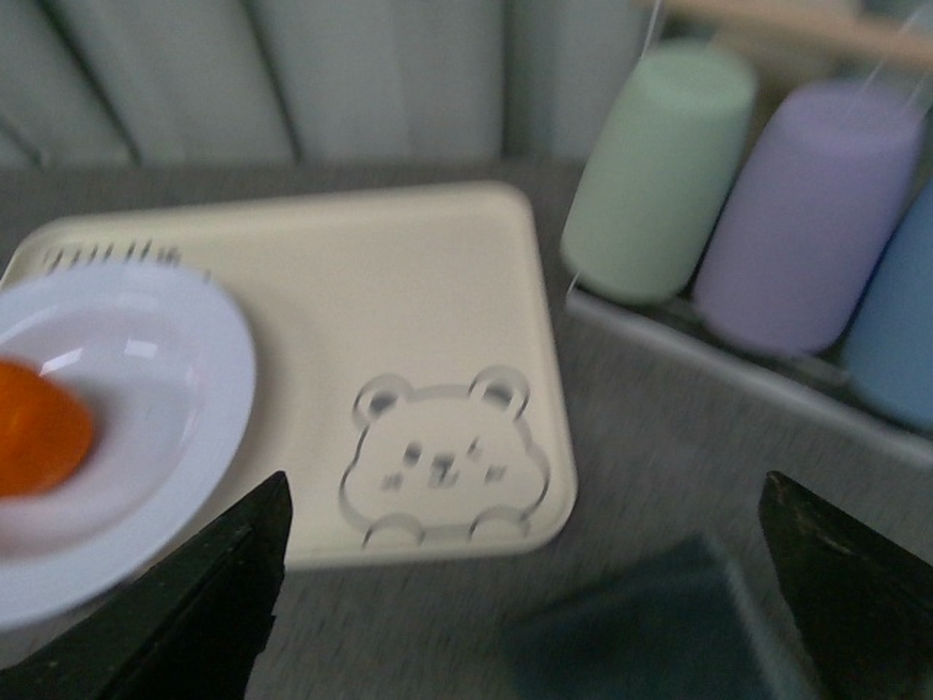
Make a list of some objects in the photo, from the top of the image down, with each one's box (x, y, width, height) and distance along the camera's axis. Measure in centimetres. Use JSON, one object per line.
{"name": "green cup", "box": [561, 39, 196, 264], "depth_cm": 26.1}
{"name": "purple cup", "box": [692, 80, 232, 276], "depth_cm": 23.6}
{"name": "blue cup", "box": [843, 182, 90, 248], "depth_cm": 26.1}
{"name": "white plate", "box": [0, 262, 255, 367], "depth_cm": 38.1}
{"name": "orange fruit", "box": [0, 360, 93, 137], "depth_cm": 30.2}
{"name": "dark green cloth", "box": [506, 538, 268, 162], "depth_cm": 26.5}

